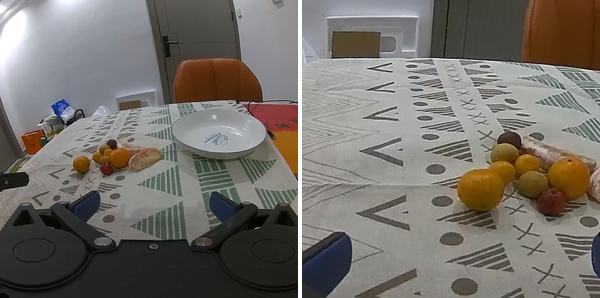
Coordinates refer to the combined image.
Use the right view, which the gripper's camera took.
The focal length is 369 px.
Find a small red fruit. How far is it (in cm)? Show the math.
Position in the image: (550, 201)
Opposite edges: (535, 202), (566, 202)
Size in the image = 566 - 535 = 31 px
Physical size ≈ 2.7 cm
Distance from the camera = focal length * physical size / size in the image = 369 * 2.7 / 31 = 32.1 cm
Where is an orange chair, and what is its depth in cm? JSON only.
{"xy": [595, 30], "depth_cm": 92.5}
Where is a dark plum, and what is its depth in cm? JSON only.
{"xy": [510, 140], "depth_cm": 38.6}
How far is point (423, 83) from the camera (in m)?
0.534
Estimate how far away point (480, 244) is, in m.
0.280
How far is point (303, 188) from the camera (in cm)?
30.7
